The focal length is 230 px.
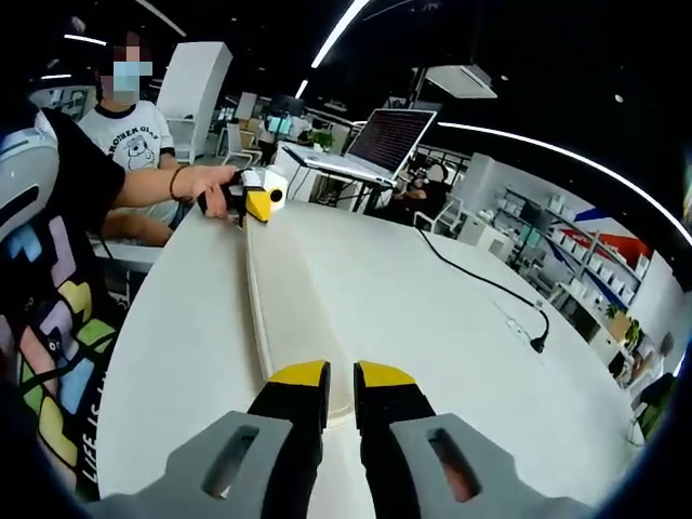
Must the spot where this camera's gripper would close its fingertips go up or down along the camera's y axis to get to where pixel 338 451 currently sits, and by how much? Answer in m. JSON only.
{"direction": "down", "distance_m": 0.072}

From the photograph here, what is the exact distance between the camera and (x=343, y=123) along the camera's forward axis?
4.323 meters

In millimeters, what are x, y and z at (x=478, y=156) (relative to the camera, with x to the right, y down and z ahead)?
(3134, -2394, 4217)

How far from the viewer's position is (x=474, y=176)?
437.3 cm

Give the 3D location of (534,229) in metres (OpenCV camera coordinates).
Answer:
(3.002, -0.471, 2.623)

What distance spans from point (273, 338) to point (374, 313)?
0.144m

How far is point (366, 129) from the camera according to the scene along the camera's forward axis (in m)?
0.765

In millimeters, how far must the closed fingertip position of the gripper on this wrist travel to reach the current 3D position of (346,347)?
82

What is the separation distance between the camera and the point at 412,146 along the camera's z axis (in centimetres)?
53.8

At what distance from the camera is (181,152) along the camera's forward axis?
1.835 m

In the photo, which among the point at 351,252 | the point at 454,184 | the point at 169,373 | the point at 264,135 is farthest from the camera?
the point at 454,184

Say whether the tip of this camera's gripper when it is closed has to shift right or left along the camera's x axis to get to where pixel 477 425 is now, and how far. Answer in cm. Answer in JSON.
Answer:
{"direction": "right", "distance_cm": 11.9}

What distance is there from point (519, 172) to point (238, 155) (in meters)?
5.256

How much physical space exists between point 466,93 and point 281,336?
151.81 inches

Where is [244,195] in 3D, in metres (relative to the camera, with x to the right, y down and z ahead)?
(-0.136, -0.090, 0.290)

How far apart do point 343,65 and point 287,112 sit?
1.541 metres

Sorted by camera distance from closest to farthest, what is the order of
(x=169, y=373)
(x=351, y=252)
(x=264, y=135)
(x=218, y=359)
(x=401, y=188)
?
(x=169, y=373), (x=218, y=359), (x=351, y=252), (x=401, y=188), (x=264, y=135)

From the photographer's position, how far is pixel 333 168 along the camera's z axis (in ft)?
1.660

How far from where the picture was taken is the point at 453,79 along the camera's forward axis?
2.141m

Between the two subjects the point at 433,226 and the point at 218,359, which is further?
the point at 433,226

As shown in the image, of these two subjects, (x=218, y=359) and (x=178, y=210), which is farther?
(x=178, y=210)

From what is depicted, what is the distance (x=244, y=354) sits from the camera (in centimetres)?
15.9

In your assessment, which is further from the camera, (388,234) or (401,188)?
(401,188)

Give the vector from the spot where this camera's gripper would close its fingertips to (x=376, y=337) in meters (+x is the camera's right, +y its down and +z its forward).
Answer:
(0.024, 0.026, 0.100)

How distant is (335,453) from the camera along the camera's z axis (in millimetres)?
111

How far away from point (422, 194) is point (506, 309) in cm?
188.6

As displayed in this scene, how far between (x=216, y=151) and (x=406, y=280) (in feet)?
14.884
